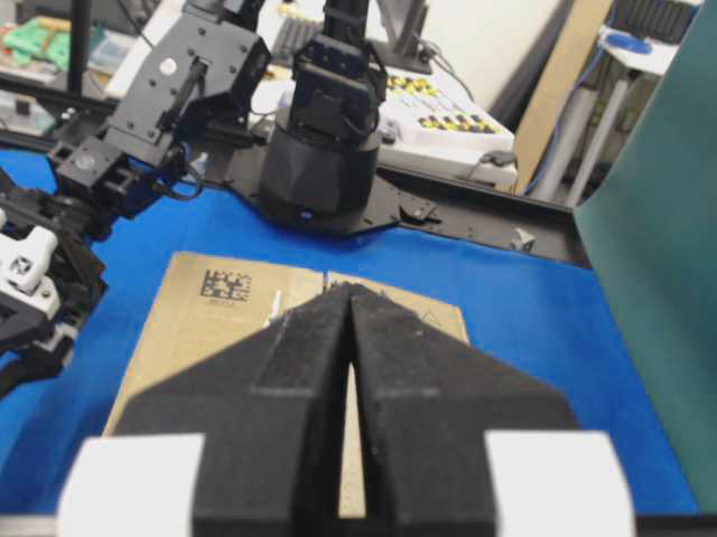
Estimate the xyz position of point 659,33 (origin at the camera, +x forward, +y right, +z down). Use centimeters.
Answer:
(284.1, 119.5, -95.9)

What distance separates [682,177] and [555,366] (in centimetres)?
25.0

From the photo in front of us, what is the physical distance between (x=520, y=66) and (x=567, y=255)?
223.9 centimetres

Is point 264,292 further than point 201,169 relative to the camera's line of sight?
No

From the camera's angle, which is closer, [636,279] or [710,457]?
[710,457]

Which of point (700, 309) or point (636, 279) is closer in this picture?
point (700, 309)

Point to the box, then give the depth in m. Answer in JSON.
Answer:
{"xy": [203, 324], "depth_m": 0.432}

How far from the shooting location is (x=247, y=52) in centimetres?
47.0

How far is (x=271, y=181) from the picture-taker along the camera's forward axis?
0.789 meters

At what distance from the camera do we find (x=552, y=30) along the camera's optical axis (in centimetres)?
285.4

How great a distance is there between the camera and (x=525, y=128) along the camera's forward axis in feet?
9.601

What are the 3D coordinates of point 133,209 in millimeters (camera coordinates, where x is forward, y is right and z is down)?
(462, -140, -43)

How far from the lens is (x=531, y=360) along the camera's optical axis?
0.676 metres

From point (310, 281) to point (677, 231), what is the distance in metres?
0.429

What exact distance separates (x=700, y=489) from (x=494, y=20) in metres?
2.575

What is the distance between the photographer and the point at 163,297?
0.446 meters

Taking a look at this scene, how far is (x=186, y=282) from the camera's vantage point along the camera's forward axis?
0.464 meters

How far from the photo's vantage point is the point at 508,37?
287.9 cm
